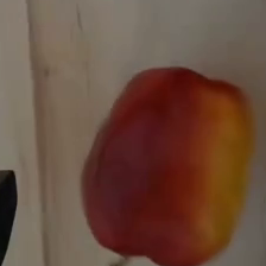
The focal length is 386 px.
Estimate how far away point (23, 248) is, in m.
0.26
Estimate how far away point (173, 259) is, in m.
0.17
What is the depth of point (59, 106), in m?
0.24
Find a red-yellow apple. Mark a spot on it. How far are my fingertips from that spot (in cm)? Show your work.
Where the fingertips would meet: pixel (151, 193), depth: about 11.0 cm
Red-yellow apple: pixel (171, 170), depth: about 15.9 cm
Ahead = object depth - fingertip depth = 15.9 - 11.0 = 4.9 cm
Right of the fingertips: about 1.3 cm
Down from the fingertips: about -0.1 cm
Straight-line distance = sqrt(ahead^2 + right^2 + down^2) = sqrt(4.9^2 + 1.3^2 + (-0.1)^2) = 5.1 cm
